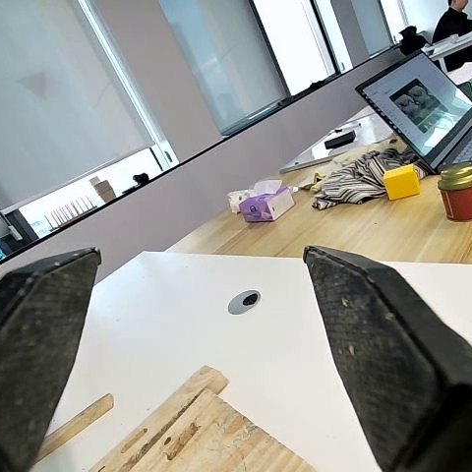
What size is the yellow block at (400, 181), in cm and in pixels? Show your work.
Physical size ≈ 5.2 cm
Opposite edges: (397, 168), (405, 196)
Apparent size = √((405 − 397)² + (196 − 168)²) = 29 px
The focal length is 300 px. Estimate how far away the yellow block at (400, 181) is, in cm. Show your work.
Distance from the camera = focal length × physical size / apparent size = 300 × 5.2 / 29 = 53.8 cm
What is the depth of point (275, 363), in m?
0.342
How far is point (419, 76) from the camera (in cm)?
70.8
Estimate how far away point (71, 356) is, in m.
0.081
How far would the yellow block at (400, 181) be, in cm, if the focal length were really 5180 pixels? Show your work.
Distance from the camera = focal length × physical size / apparent size = 5180 × 5.2 / 29 = 928.8 cm
